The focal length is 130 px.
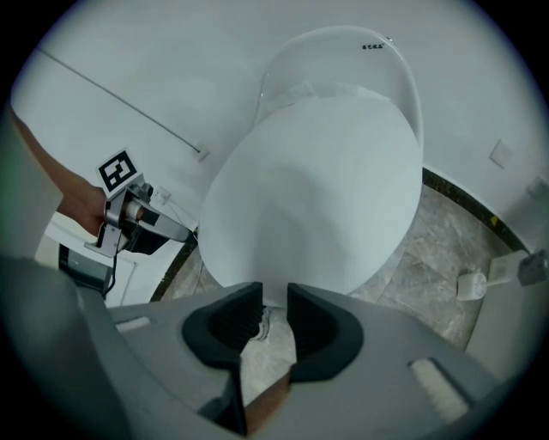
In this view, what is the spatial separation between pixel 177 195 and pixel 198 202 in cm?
14.8

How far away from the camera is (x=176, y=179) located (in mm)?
651

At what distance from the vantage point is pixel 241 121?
760 millimetres

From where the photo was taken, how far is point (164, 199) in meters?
0.645

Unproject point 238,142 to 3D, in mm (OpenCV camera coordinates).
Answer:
(-250, -541, 826)

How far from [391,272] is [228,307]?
0.582m

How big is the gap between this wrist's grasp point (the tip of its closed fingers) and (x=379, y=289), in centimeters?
51.8

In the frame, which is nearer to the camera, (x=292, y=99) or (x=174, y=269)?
(x=292, y=99)

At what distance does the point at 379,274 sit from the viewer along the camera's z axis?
1.286 ft

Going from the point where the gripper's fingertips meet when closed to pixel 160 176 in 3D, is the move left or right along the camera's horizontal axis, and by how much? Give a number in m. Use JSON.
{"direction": "left", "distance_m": 0.635}

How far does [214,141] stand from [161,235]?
78.1 centimetres

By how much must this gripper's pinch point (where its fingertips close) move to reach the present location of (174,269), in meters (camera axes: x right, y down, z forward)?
(-0.800, 0.356, 0.756)

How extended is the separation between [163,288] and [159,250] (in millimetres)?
405

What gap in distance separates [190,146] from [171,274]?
3.207 ft

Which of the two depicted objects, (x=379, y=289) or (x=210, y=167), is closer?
(x=379, y=289)

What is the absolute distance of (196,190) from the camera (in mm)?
776

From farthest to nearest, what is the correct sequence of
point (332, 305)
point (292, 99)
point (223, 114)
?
point (223, 114), point (292, 99), point (332, 305)

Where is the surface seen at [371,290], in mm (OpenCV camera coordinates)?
(358, 264, 382)

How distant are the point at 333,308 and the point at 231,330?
69 millimetres

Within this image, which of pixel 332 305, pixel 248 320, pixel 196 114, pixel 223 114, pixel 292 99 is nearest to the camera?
pixel 332 305

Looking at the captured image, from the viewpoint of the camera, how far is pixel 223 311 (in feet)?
0.216

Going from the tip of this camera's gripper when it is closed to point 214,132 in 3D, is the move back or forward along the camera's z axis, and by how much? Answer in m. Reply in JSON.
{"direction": "forward", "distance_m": 0.577}

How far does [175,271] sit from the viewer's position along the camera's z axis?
34.42 inches

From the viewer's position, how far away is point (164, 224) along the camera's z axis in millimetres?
161

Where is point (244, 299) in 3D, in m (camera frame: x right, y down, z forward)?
(-0.022, 0.059, 0.085)

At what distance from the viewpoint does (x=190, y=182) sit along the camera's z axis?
28.35 inches
